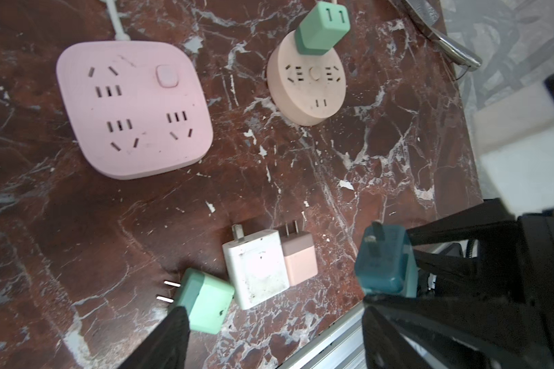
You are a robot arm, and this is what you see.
Hey, quick one: is the round socket or the plug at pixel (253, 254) closer to the gripper's fingertips?
Answer: the plug
Euclidean distance to the gripper's fingertips: which is smaller, that of the green adapter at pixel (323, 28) or that of the pink power strip? Name the object.
Answer: the pink power strip
